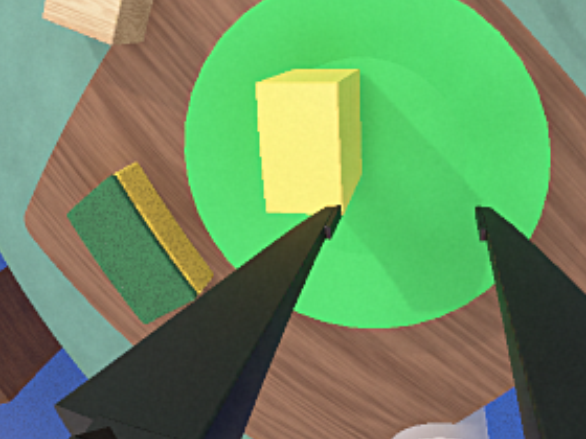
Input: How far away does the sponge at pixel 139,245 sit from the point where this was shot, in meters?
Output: I'd say 0.302 m.
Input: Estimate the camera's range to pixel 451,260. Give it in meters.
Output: Depth: 0.266 m.
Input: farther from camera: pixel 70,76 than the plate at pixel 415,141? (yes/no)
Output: yes
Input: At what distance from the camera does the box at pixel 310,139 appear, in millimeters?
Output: Around 201 mm.
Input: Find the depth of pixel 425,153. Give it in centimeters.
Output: Depth: 25.1 cm.
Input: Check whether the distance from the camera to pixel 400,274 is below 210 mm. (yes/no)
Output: no
